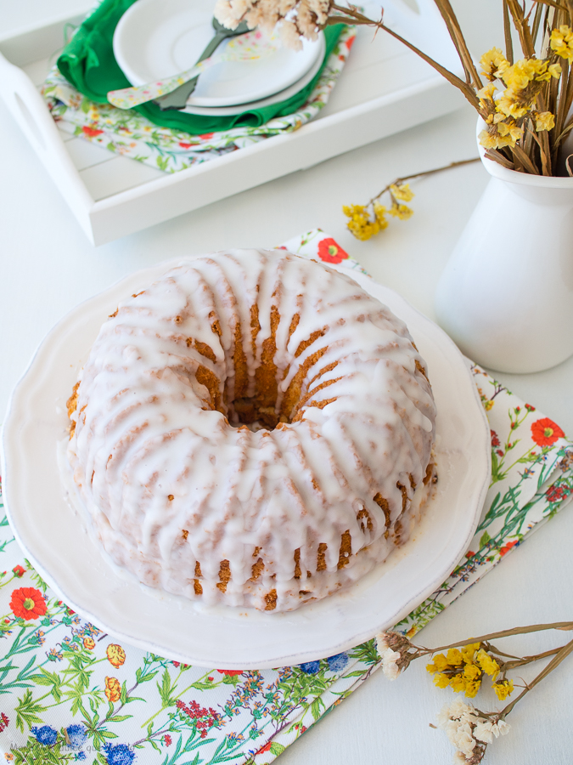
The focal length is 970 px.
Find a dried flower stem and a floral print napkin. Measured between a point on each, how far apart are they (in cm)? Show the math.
Dried flower stem: pixel (422, 173), depth: about 85.6 cm
Floral print napkin: pixel (176, 141), depth: about 82.3 cm
Offset across the image: about 21.4 cm
Depth offset = 85.6 - 82.3 = 3.3 cm
Straight-line distance = sqrt(offset across the image^2 + depth offset^2) = sqrt(21.4^2 + 3.3^2) = 21.7 cm
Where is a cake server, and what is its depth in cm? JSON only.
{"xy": [171, 84], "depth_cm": 81.9}
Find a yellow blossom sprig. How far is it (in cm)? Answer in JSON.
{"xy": [379, 212], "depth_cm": 82.8}
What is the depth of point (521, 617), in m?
0.664
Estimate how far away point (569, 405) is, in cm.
74.5
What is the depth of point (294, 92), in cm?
82.7
